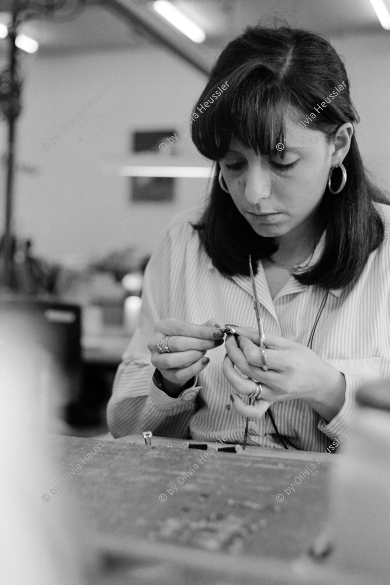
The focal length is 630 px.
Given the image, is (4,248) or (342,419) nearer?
(342,419)

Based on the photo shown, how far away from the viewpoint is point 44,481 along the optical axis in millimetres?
722

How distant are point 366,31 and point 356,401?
5.49 metres

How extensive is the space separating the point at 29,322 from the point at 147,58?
4.35 m

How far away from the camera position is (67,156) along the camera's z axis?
20.8 ft

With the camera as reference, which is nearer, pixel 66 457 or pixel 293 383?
pixel 66 457

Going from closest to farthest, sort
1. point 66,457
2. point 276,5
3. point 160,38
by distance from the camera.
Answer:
point 66,457, point 160,38, point 276,5

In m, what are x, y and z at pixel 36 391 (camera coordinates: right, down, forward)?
(-0.63, 0.39, 2.51)

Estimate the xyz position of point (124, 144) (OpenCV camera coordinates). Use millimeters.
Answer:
(-687, -1450, 6176)

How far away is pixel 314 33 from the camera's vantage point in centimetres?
129

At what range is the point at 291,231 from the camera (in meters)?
1.41

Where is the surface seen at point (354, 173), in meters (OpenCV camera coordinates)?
(0.35, -0.26, 1.37)

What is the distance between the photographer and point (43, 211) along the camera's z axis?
6477mm

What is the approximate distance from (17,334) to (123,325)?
5.33 ft

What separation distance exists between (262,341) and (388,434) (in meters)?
0.55

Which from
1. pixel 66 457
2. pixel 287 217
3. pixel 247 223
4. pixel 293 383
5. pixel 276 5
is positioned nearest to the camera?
pixel 66 457

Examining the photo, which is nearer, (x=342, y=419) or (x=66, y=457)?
(x=66, y=457)

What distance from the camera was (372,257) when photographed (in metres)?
1.33

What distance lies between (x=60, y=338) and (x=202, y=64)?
166 centimetres

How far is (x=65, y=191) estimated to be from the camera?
6.32m

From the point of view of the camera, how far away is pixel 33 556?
0.55 metres

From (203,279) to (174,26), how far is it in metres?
2.17

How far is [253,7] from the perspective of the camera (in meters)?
4.95
